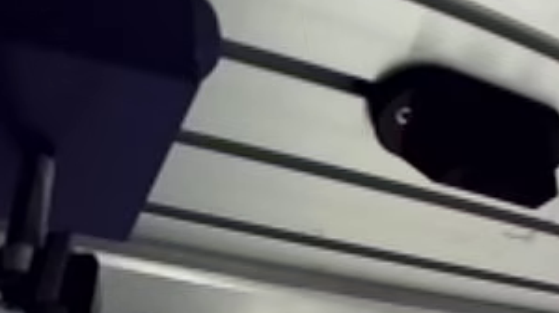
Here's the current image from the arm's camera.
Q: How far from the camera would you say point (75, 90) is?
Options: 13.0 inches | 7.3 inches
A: 7.3 inches
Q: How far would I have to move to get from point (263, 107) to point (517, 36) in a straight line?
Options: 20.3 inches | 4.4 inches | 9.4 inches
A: 4.4 inches
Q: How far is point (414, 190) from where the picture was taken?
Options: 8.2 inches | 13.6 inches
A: 13.6 inches
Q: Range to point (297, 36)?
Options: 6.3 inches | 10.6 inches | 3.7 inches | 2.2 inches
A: 10.6 inches
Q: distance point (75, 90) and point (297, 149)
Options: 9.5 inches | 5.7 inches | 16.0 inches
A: 5.7 inches
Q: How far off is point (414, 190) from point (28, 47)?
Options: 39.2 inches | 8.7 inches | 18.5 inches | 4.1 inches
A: 8.7 inches
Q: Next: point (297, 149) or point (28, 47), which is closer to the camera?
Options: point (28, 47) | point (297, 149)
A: point (28, 47)
